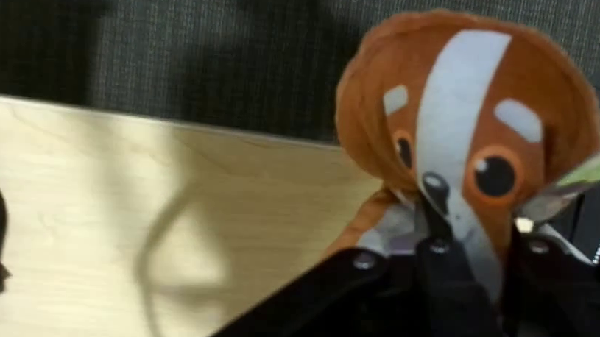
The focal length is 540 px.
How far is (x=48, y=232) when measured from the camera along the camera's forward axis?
385 mm

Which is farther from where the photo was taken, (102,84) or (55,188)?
(102,84)

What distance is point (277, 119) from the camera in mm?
1154

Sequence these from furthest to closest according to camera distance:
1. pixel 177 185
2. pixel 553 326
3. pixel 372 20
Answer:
pixel 372 20 → pixel 177 185 → pixel 553 326

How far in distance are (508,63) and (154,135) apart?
27.5cm

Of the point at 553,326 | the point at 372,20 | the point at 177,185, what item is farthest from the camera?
the point at 372,20

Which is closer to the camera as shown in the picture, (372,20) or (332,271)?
(332,271)

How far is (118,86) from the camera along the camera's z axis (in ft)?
3.77

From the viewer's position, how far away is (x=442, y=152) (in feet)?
0.47

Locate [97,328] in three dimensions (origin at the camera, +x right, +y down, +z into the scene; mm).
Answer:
(-140, 112, 395)

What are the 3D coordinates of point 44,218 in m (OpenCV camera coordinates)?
(-0.169, 0.034, 0.383)

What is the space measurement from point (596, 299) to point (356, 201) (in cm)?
28.2

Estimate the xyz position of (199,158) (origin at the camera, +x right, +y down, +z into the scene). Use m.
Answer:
(-0.067, -0.007, 0.375)

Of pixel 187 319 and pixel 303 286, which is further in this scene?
pixel 187 319

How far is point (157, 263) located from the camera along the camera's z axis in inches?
15.23

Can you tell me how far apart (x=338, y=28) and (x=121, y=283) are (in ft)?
2.77

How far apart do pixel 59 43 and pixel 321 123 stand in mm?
541

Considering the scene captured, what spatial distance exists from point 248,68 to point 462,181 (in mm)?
1029

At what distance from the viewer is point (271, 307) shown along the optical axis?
0.11 metres

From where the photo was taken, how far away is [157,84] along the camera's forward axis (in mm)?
1147

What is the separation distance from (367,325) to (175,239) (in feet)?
0.93

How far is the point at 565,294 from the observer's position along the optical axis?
0.321 ft

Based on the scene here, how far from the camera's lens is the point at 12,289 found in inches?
15.41
